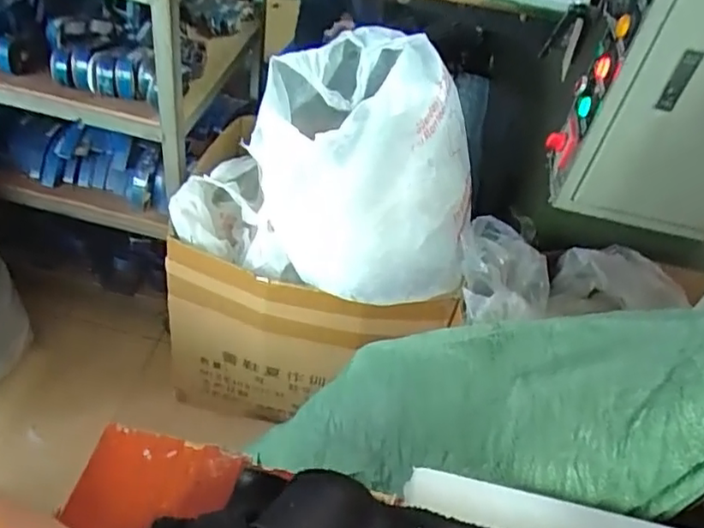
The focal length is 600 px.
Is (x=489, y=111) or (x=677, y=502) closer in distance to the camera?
(x=677, y=502)

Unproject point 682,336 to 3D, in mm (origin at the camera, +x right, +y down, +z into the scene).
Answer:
(246, 54, 450)

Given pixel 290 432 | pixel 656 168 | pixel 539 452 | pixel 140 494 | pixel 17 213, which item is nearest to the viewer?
pixel 140 494

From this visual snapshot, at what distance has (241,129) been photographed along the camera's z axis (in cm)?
129.0

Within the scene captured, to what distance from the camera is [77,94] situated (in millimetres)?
1076

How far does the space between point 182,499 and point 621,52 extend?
0.748 m

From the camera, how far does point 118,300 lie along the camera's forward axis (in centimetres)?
154.3

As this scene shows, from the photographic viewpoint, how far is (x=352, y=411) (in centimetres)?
70.8

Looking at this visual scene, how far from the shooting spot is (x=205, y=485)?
42.1 cm

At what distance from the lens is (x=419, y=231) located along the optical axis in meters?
1.073

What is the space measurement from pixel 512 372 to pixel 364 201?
1.651 ft

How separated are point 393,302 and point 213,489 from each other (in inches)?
28.90

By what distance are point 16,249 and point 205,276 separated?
659 mm

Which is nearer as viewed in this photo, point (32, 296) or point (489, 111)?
point (32, 296)

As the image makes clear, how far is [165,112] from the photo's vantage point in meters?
1.196

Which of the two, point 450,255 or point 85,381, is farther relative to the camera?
point 85,381

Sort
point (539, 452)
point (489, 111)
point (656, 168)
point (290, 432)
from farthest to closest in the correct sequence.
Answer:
point (489, 111), point (656, 168), point (290, 432), point (539, 452)

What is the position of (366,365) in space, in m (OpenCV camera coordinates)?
(0.018, 0.121, 0.718)

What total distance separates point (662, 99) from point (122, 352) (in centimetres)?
146.1

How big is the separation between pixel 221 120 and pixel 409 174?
0.653 meters

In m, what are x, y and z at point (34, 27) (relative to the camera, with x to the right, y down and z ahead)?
(-0.602, -0.449, 1.145)

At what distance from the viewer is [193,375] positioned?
149.5 cm

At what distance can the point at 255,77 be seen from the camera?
75.90 inches
